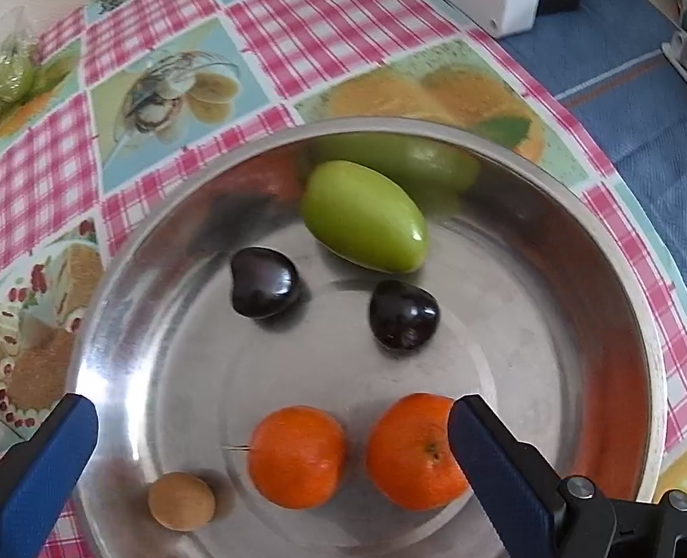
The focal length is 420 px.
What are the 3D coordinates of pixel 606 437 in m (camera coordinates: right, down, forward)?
(0.102, 0.058, 0.127)

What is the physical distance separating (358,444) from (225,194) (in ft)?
0.381

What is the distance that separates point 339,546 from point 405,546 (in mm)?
26

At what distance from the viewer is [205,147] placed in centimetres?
21.1

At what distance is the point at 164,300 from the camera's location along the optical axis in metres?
0.173

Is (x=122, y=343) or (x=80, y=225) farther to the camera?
(x=80, y=225)

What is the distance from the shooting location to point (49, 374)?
0.593 ft

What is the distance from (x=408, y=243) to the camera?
15.1cm

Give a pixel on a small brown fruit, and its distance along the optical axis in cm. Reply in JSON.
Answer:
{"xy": [181, 501], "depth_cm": 13.6}

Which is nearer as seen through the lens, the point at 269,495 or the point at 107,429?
the point at 269,495

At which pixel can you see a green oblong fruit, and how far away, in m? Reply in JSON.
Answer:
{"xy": [365, 214], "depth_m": 0.152}

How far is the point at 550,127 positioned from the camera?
0.186 m

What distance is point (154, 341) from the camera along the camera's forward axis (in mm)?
171

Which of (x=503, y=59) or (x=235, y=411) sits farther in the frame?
(x=503, y=59)

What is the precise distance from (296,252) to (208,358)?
6.1cm

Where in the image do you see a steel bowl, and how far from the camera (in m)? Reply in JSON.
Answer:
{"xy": [614, 329], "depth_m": 0.131}

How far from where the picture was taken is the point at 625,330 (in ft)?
0.414

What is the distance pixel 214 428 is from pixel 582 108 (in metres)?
0.244

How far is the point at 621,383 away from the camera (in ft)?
0.413

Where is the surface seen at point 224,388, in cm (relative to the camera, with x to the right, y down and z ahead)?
(-4.9, 4.7, 16.7)
